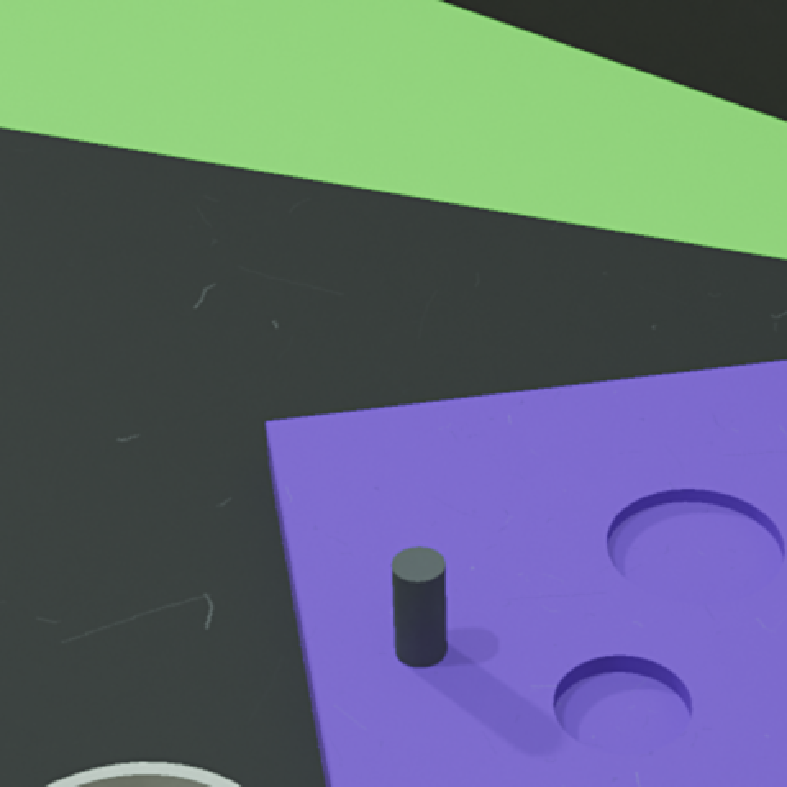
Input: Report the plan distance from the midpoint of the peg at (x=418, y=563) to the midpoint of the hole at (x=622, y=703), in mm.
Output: 38
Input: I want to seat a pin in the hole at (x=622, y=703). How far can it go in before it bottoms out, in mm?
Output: 4
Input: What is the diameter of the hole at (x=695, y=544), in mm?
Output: 35
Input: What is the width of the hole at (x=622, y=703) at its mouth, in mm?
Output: 24
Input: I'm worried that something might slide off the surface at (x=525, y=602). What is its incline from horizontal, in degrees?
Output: 0
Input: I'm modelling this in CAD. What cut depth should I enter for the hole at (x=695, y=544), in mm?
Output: 3
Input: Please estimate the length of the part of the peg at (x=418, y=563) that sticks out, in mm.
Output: 20
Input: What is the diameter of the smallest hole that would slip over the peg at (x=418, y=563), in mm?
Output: 9
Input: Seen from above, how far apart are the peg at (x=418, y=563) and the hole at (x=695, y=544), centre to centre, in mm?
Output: 59
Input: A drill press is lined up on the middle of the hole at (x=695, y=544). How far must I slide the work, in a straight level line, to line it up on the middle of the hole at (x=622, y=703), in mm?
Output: 46
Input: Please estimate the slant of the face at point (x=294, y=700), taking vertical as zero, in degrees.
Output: 90
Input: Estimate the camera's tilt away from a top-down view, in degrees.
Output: 55
